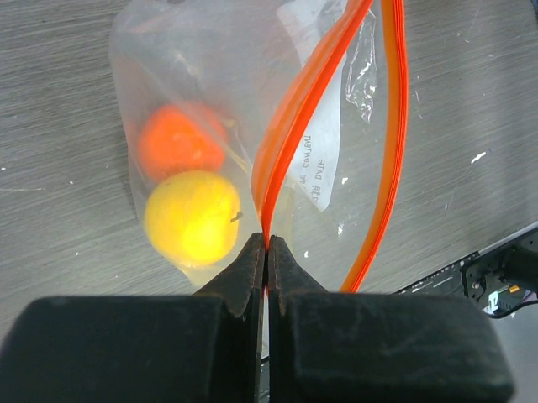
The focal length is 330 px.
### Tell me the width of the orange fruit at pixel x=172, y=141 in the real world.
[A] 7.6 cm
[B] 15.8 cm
A

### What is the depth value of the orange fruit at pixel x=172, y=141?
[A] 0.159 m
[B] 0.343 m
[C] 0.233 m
B

